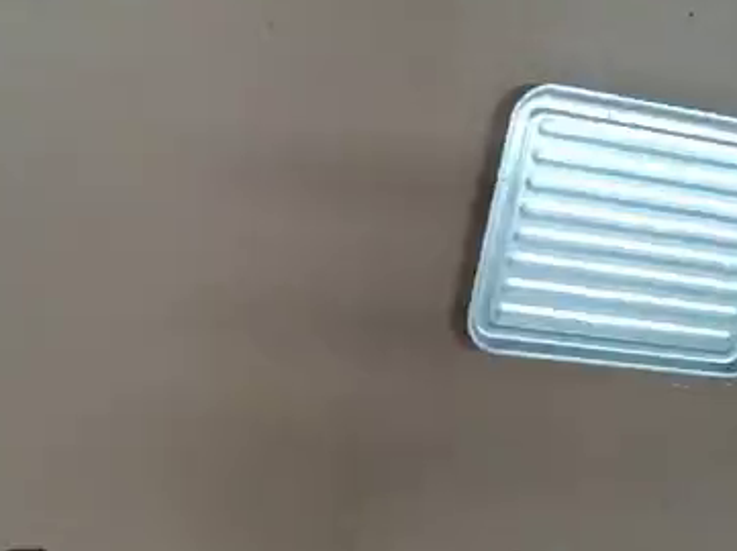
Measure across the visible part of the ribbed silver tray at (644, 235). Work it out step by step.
True size ≈ 19.8 cm
Opposite edges: (623, 363), (673, 106)
Size in pixels = √((673 - 623)² + (363 - 106)²) = 262 px
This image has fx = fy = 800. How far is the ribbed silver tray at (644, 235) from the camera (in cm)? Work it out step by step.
Distance = focal length · true size / size in pixels = 800 · 19.8 / 262 = 60.5 cm
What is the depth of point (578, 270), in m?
0.603
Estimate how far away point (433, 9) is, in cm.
53.2
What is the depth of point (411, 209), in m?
0.572
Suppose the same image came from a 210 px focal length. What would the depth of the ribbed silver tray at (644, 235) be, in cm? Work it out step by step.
Distance = focal length · true size / size in pixels = 210 · 19.8 / 262 = 15.9 cm
